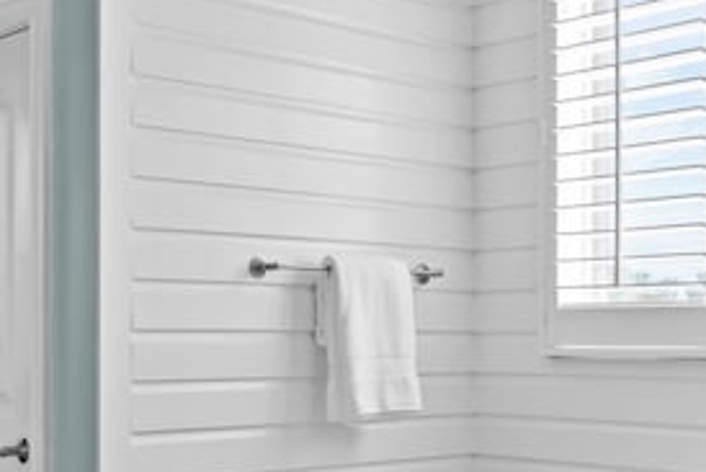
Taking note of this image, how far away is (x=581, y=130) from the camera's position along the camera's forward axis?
3.73m

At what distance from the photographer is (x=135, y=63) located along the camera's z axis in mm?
3276

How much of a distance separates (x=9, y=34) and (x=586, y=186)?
163 cm

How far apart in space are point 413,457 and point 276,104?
110cm

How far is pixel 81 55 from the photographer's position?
10.8 feet

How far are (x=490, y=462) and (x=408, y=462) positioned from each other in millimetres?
289

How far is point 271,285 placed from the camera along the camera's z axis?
11.5 ft

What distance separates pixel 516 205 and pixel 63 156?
135 cm

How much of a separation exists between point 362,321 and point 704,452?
97 cm

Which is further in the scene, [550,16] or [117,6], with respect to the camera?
[550,16]

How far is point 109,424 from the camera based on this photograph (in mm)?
3147

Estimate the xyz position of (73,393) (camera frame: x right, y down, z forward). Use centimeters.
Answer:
(-68, 38, 322)

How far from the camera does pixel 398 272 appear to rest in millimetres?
3643

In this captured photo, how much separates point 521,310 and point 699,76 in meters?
0.89

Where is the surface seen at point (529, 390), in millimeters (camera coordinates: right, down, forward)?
(521, 456, 3810)

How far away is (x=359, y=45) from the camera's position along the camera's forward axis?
12.4ft

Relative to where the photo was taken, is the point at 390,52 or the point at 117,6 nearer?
the point at 117,6

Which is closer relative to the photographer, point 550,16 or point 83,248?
point 83,248

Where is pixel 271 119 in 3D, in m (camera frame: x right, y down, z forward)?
(-0.21, -0.31, 3.54)

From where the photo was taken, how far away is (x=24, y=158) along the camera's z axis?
3499 millimetres

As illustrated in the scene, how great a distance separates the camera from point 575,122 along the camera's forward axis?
12.2 feet
